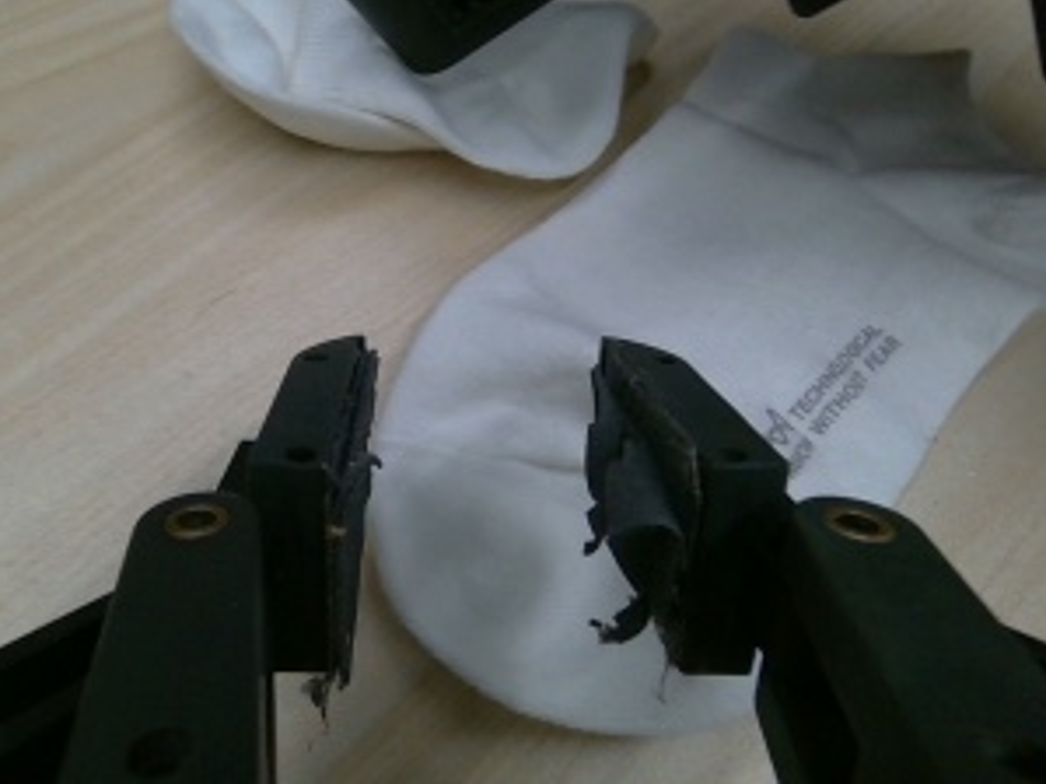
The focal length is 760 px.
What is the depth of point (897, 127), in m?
0.178
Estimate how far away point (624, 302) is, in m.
0.146
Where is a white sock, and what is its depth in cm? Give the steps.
Location: (519, 110)
Edge pixels: (173, 22), (620, 88)
Apparent span = √((620 - 173)² + (88 - 22)²) = 452 px
Actual span ≈ 9.7 cm
Depth = focal length · actual span / apparent span = 760 · 9.7 / 452 = 16.3 cm
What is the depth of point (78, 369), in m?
0.131
